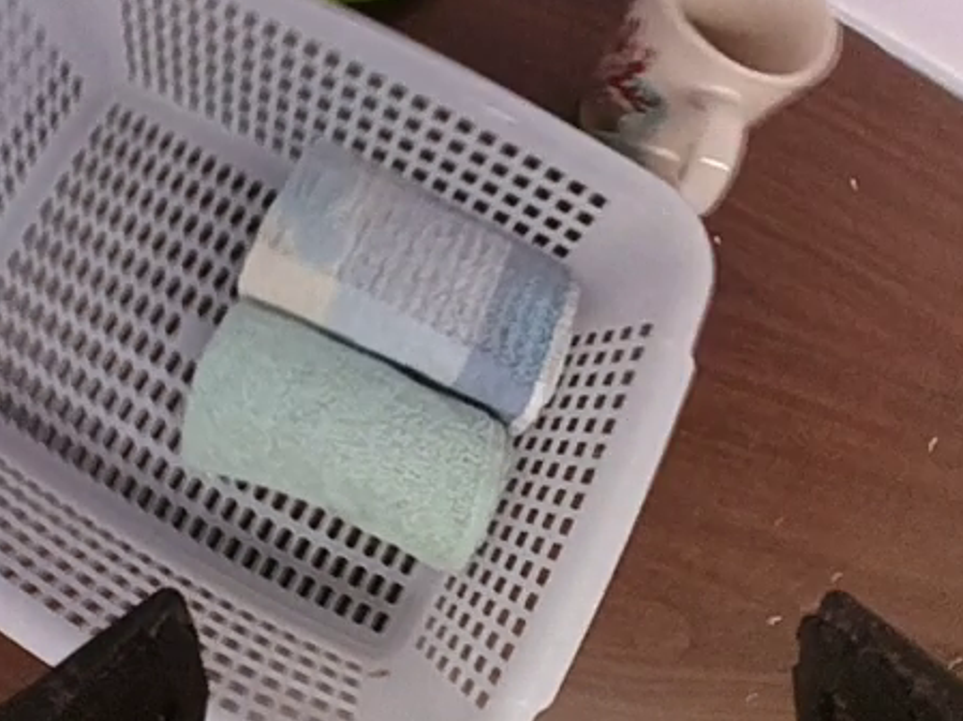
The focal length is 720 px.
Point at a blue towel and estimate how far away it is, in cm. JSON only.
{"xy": [361, 254], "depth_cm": 29.4}
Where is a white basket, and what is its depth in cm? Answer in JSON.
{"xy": [24, 232], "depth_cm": 32.4}
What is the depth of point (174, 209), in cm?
34.6
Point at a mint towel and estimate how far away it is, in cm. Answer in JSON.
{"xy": [299, 415], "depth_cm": 27.2}
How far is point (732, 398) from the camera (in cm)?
37.7
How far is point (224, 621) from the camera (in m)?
0.269
